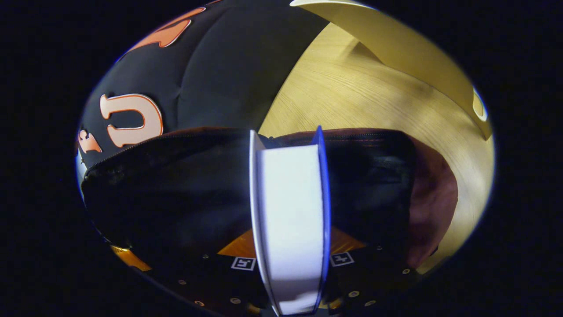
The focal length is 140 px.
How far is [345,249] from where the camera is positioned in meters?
0.07

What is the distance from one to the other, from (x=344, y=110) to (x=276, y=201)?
0.784 feet

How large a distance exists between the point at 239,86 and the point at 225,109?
4.07 inches

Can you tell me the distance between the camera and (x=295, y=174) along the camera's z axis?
3.18 inches

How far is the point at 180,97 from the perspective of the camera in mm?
293

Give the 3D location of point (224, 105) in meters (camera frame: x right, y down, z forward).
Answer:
(-0.187, -0.209, 0.401)

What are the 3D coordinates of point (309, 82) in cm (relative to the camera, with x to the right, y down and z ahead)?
(7.3, -24.1, 31.5)

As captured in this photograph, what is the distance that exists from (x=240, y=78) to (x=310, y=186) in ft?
1.37

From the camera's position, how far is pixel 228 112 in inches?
16.91

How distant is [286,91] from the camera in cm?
41.0

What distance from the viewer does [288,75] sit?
39.9 cm

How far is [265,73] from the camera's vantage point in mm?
355

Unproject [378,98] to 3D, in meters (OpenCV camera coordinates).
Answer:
(0.156, -0.118, 0.170)

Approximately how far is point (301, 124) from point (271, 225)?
1.022ft

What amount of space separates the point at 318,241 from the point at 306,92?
369 millimetres

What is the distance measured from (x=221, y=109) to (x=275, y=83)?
20.4 cm

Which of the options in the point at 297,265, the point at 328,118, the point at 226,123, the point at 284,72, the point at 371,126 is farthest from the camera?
the point at 226,123

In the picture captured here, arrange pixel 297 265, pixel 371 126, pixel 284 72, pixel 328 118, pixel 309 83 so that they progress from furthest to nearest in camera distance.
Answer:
pixel 284 72 → pixel 309 83 → pixel 328 118 → pixel 371 126 → pixel 297 265

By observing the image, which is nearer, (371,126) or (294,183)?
(294,183)

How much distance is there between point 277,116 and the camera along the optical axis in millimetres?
450

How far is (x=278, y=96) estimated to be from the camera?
1.478 feet

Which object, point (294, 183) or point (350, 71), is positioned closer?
point (294, 183)

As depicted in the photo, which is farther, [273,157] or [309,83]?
[309,83]
